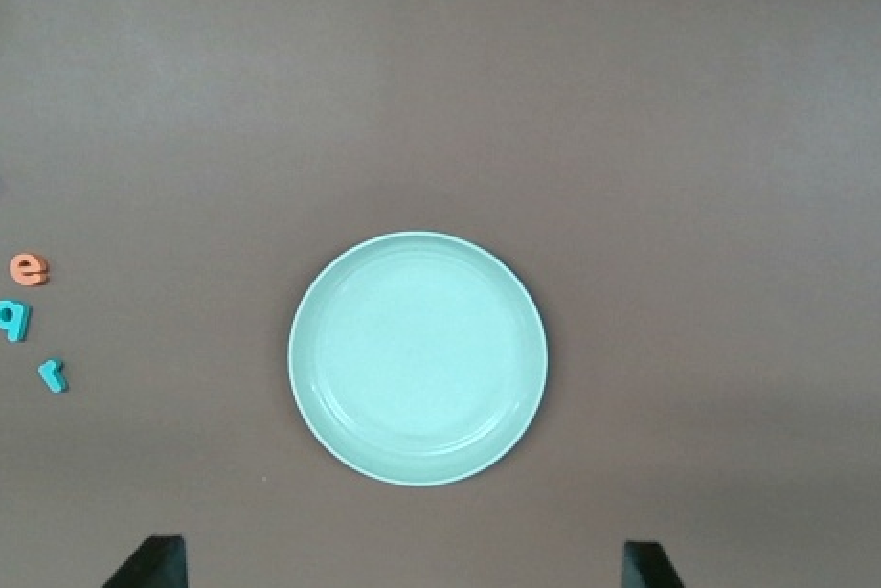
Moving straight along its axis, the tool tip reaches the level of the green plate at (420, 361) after 42.3 centimetres.
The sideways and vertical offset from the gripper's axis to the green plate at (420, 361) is 1.7 centimetres to the left and 4.7 centimetres down.
